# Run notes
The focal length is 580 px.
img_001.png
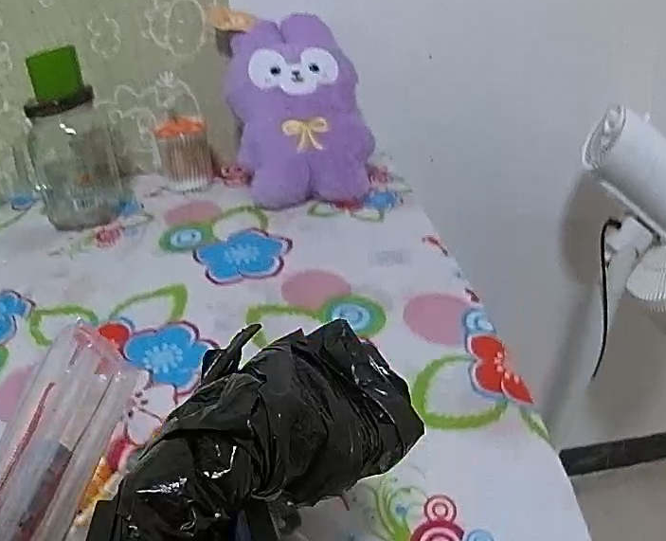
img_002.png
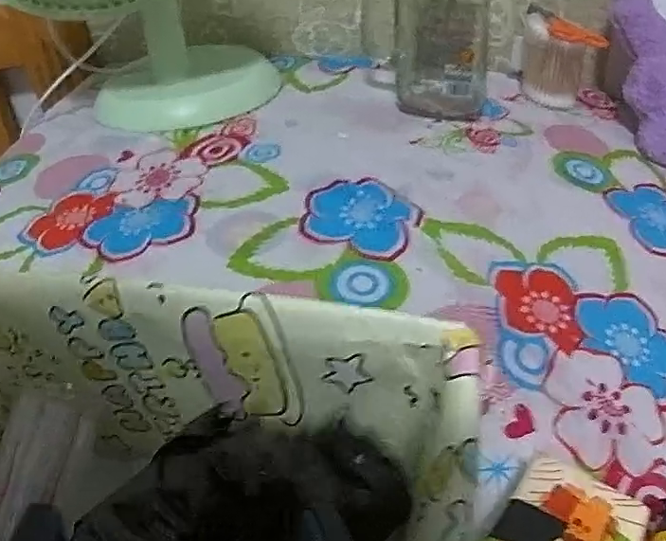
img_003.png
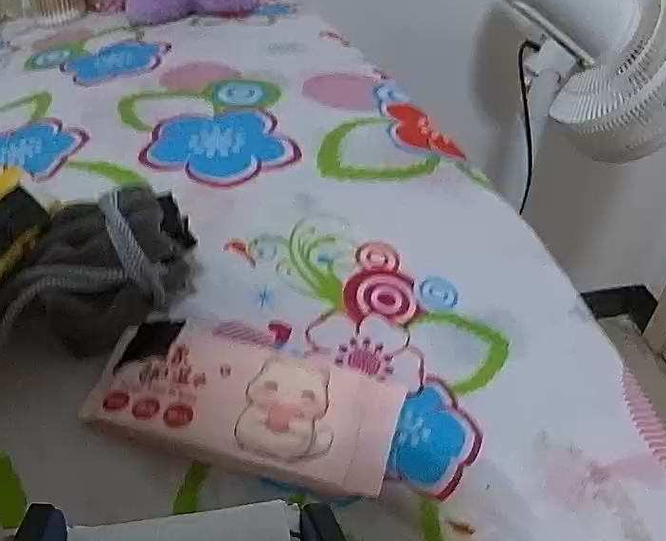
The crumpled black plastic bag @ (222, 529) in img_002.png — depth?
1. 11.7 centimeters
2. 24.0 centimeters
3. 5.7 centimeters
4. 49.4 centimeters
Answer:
1.
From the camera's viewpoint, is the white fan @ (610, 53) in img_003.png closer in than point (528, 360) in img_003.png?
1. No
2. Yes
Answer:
1.
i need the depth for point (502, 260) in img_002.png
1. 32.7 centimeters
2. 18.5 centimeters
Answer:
1.
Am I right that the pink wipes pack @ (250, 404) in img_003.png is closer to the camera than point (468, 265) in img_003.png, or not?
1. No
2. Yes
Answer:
2.
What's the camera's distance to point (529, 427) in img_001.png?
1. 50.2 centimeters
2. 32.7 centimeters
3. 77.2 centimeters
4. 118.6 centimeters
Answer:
2.
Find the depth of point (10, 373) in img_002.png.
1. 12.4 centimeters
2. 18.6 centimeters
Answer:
2.
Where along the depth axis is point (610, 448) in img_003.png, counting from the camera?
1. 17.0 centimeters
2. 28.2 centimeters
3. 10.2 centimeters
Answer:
1.
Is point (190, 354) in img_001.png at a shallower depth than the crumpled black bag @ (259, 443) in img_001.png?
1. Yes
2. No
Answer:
2.
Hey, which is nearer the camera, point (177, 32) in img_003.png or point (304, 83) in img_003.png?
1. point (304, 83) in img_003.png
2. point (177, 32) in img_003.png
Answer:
1.
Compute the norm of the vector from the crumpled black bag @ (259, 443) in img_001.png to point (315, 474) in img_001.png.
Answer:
1.9 centimeters
